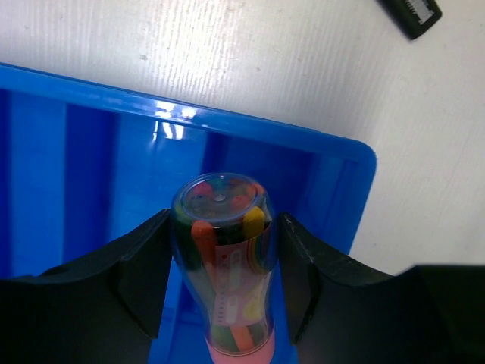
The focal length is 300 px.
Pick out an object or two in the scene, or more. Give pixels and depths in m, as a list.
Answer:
- marker [204,239]: 0.117 m

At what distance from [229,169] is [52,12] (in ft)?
0.56

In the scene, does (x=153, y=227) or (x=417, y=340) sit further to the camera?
(x=153, y=227)

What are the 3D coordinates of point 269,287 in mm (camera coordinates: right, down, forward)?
(15, 49, 140)

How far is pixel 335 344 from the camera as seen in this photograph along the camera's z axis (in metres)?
0.07

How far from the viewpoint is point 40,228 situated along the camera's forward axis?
0.26 metres

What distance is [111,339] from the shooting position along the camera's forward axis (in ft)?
0.25

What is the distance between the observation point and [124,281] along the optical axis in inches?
3.28

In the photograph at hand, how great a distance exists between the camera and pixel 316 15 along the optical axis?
0.682 feet

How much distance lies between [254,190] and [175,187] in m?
0.12

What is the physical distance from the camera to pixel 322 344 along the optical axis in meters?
0.07

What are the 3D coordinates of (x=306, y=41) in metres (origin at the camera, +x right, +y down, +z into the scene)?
(0.050, -0.103, 0.213)

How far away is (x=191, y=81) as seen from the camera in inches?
8.76

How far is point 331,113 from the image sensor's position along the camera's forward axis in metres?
0.23

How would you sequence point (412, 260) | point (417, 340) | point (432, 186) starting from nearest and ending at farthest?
point (417, 340) < point (432, 186) < point (412, 260)

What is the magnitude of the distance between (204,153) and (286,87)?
0.08m
